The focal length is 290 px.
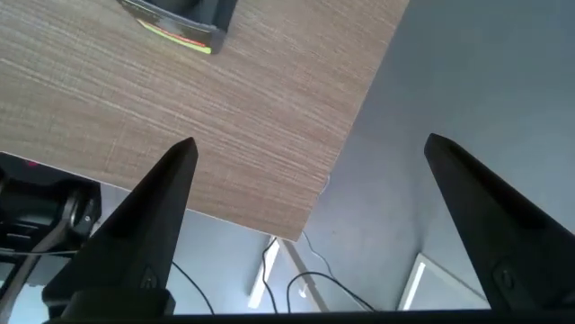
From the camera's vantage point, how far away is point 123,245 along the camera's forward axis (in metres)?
0.075

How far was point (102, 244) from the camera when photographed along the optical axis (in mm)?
74

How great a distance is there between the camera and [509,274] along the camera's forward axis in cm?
8.0
